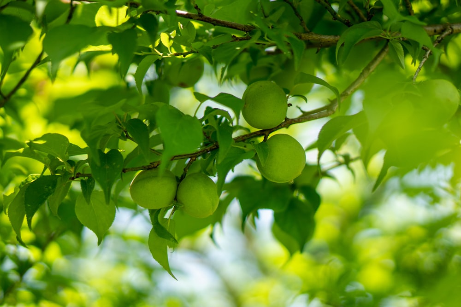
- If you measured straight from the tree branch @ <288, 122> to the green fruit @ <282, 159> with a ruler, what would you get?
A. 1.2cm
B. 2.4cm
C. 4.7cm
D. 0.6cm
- C
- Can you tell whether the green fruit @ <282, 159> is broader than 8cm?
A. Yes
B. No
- B
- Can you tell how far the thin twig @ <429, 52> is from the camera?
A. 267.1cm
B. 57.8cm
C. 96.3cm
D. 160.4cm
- B
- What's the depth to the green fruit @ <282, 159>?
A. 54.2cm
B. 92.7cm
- A
